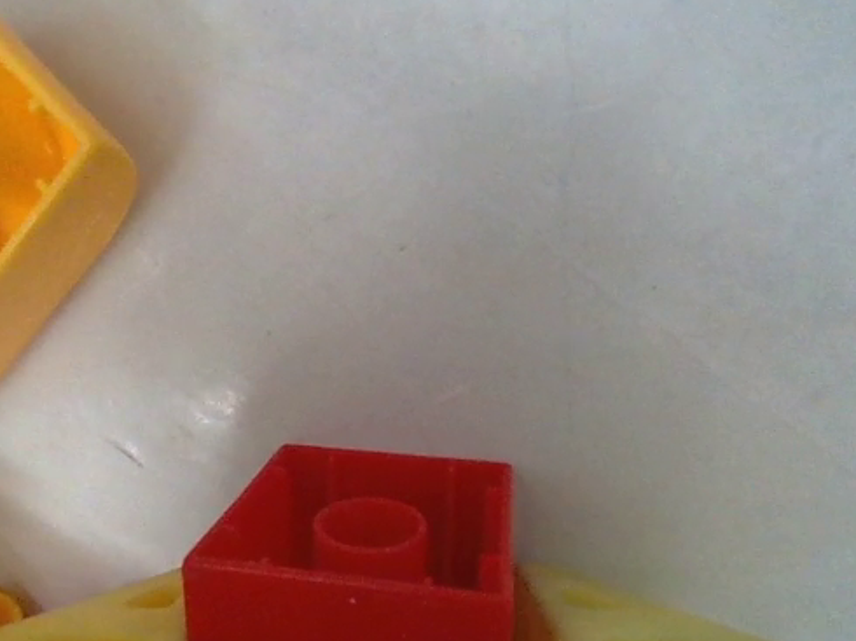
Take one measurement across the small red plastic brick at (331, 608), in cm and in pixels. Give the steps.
Actual size ≈ 3.2 cm
Edge pixels: (186, 608), (510, 608)
Size in the image = 510 − 186 = 324 px
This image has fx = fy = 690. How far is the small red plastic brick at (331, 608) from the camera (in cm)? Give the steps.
Depth = focal length × actual size / size in the image = 690 × 3.2 / 324 = 6.8 cm
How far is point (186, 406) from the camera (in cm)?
9.8
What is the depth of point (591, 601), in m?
0.08
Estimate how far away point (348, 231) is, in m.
0.09
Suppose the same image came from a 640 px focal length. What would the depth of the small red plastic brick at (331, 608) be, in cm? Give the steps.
Depth = focal length × actual size / size in the image = 640 × 3.2 / 324 = 6.3 cm
